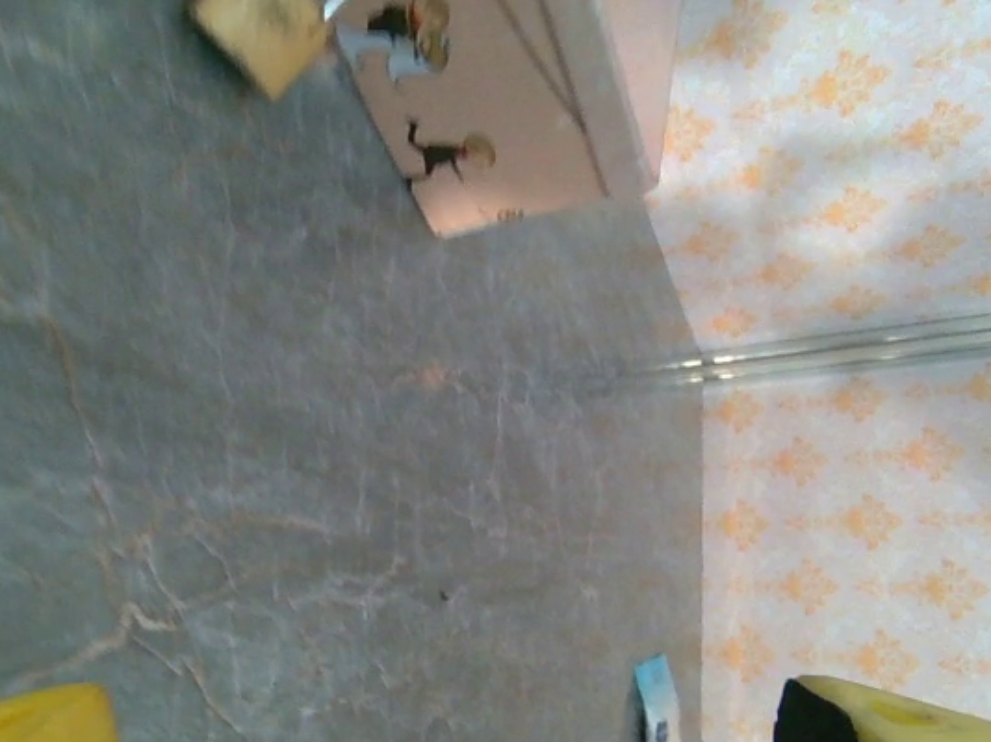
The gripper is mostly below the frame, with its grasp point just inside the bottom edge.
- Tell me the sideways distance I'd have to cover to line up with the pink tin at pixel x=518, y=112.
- 0.023 meters right.
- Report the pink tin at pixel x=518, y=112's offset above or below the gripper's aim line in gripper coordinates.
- 0.067 meters up.
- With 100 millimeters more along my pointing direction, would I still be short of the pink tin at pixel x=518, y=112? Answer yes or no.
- Yes.
